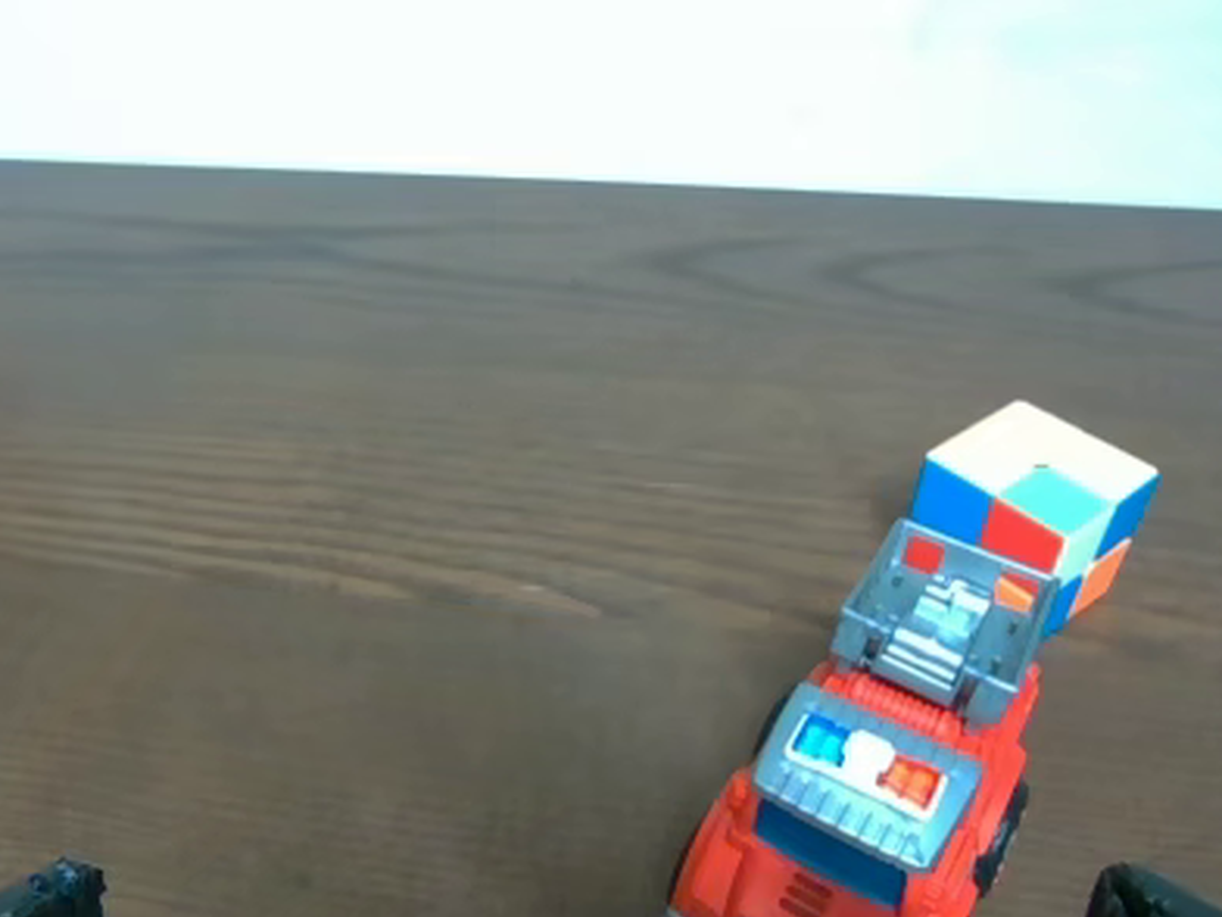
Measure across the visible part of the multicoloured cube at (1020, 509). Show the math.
Actual size ≈ 6.8 cm
Endpoints: (926, 462), (1121, 560)
Size in pixels = √((1121 - 926)² + (560 - 462)²) = 218 px
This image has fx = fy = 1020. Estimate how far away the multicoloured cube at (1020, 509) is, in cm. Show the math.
Depth = focal length × actual size / size in pixels = 1020 × 6.8 / 218 = 31.8 cm
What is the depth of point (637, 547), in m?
0.352
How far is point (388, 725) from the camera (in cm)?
29.7
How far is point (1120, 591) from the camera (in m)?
0.333
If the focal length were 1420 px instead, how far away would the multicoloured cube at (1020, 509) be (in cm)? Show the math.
Depth = focal length × actual size / size in pixels = 1420 × 6.8 / 218 = 44.3 cm
